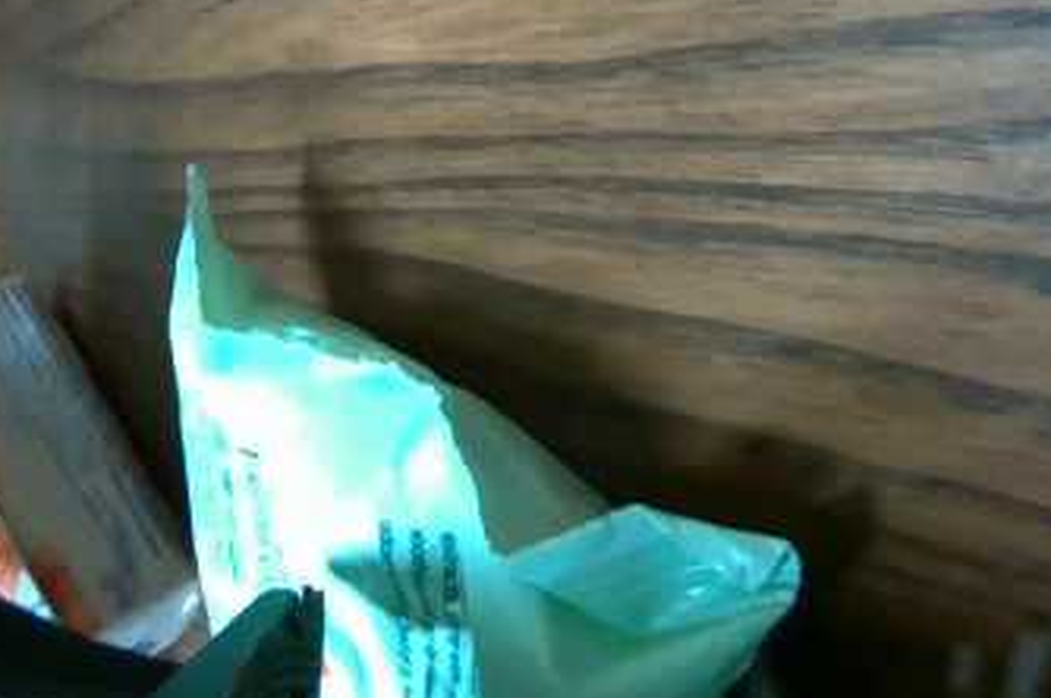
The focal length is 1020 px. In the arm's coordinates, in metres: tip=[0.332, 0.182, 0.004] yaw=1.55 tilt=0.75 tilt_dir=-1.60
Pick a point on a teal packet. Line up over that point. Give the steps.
Teal packet: pixel (545, 620)
Going straight down, the gripper lands at: (524, 646)
Error right in the image ≈ 0.008 m
Error up in the image ≈ 0.012 m
Image right, in the arm's axes = (cos(yaw), sin(yaw)) = (cos(1.55), sin(1.55)) = (0.021, 1.000)
Image up, in the arm's axes = (-sin(yaw), cos(yaw)) = (-1.000, 0.021)
Move = error right · image right + error up · image up = 0.008 · (0.021, 1.000) + 0.012 · (-1.000, 0.021) = (-0.012, 0.008) m
Target = tip + move = (0.332, 0.182) + (-0.012, 0.008) = (0.320, 0.190) m
Distance to move = √((-0.012)² + 0.008²) = 0.014 m
Already lined up (within 0.02 m)? 0.014 < 0.02, so yes
